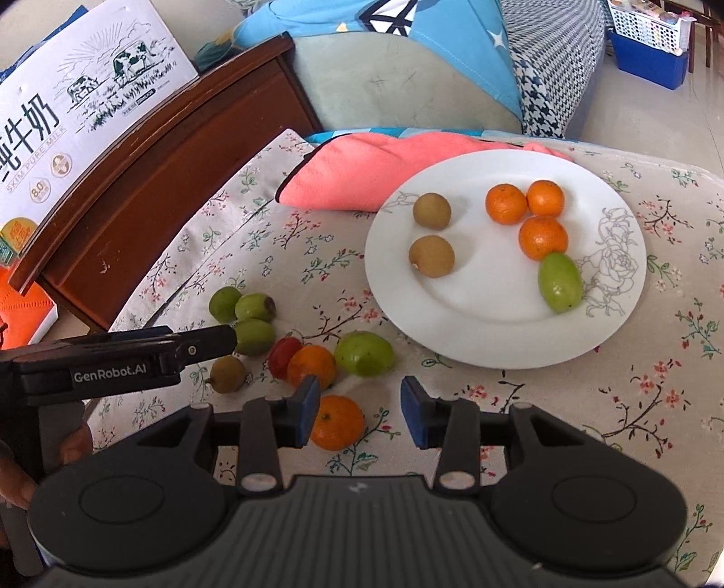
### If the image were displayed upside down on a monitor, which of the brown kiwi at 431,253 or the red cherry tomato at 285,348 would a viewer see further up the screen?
the red cherry tomato

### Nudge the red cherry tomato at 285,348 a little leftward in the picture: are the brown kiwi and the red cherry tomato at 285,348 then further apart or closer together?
further apart

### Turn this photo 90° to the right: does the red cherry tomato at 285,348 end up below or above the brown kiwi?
above

